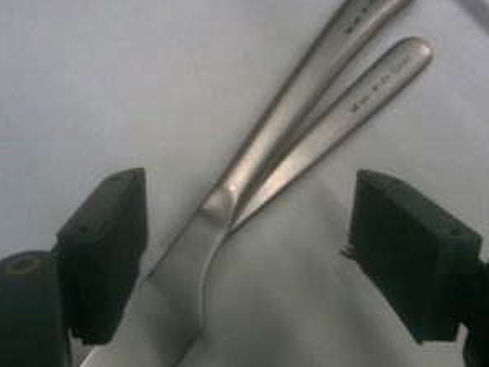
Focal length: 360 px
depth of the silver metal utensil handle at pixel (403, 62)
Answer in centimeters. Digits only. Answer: 12.3
